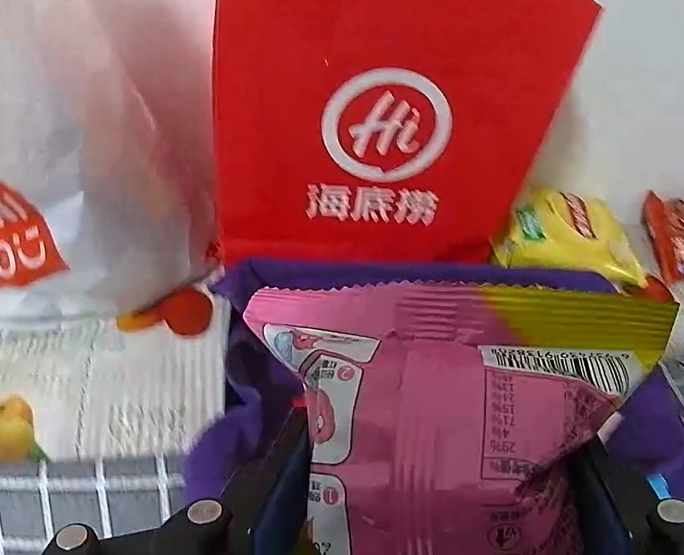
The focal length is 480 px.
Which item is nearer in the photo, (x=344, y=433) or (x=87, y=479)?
(x=344, y=433)

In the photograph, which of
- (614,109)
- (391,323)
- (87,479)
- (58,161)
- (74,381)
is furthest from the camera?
(614,109)

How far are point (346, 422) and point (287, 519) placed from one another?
0.023 metres

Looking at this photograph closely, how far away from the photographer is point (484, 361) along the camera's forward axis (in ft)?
0.310

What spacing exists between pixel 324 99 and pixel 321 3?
0.063 m

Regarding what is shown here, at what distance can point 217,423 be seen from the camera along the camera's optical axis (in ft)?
0.866

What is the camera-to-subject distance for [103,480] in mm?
258

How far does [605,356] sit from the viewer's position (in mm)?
92

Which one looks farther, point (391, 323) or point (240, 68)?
point (240, 68)

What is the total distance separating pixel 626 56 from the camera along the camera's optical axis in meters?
0.373

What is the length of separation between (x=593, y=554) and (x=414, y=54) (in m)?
0.267

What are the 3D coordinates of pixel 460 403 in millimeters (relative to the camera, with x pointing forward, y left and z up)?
(89, -22, -25)

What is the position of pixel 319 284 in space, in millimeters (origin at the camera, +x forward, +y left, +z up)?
(380, 18, -6)

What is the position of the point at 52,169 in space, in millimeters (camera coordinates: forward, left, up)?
(235, 170, 62)

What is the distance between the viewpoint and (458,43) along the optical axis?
25.6cm

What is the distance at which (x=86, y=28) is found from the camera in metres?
0.231

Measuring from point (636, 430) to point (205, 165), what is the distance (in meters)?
0.416

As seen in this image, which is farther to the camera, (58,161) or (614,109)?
(614,109)

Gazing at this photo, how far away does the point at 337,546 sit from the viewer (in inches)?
3.36

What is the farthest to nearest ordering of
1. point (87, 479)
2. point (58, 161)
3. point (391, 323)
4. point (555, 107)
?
point (555, 107) > point (87, 479) > point (58, 161) > point (391, 323)

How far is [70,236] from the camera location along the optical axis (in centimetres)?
27.1

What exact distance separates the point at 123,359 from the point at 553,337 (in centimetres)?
32.2
